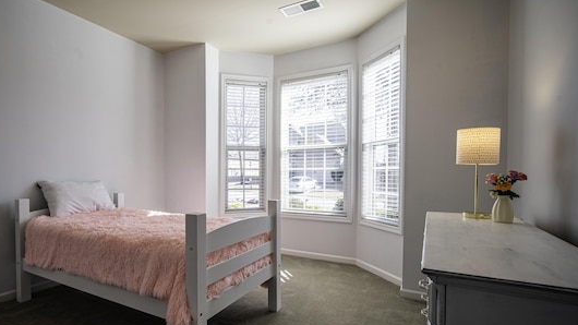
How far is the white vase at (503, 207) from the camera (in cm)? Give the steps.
Endpoints: (502, 195), (502, 223)
Actual size ≈ 14.9 cm
Size in the image = 223 − 195 = 28 px
Focal length ≈ 320 px
Distance from the camera = focal length × actual size ÷ size in the image = 320 × 14.9 ÷ 28 = 170.3 cm
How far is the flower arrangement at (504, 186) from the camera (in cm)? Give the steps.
Endpoints: (485, 179), (527, 179)
Actual size ≈ 22.8 cm
Size in the image = 527 − 485 = 42 px
Distance from the camera = focal length × actual size ÷ size in the image = 320 × 22.8 ÷ 42 = 173.7 cm
